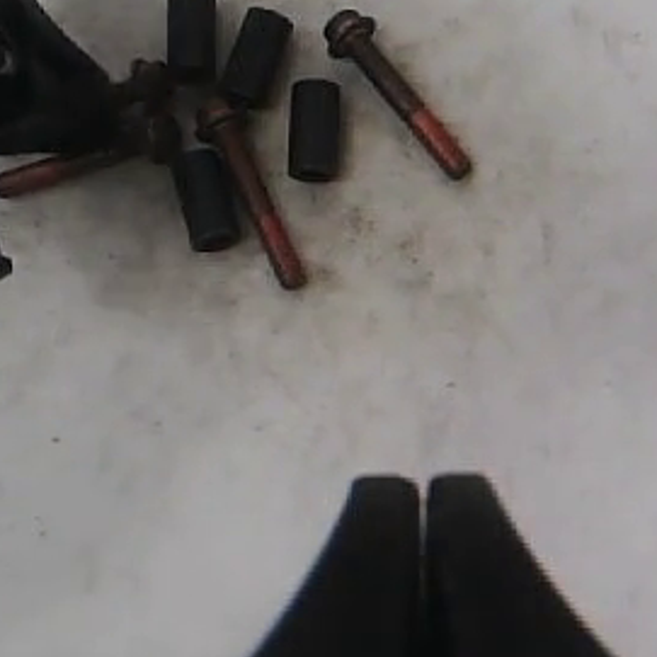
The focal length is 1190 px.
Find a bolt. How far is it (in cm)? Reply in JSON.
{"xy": [352, 35], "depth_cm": 42.3}
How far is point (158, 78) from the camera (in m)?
0.44
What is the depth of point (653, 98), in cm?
40.8
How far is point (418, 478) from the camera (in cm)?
39.0
